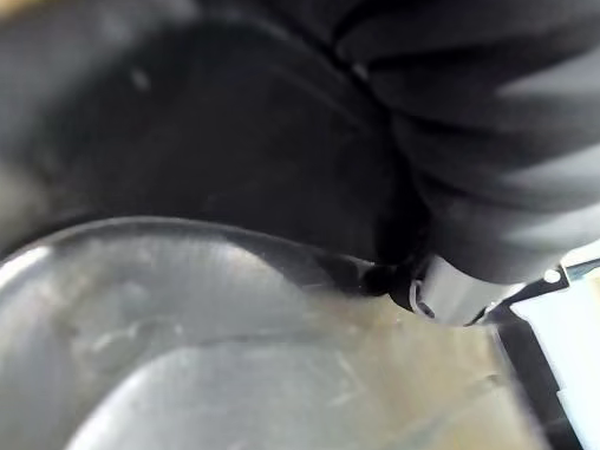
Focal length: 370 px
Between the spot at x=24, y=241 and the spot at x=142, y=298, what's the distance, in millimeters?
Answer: roughly 28 mm
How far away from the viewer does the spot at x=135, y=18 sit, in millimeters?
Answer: It's 82 mm away.
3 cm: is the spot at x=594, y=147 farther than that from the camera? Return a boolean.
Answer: True
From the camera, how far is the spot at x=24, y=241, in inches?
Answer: Close to 3.4 in.
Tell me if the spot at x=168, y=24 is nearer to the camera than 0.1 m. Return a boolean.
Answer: True
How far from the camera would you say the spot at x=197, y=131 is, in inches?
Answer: Its depth is about 3.7 in.
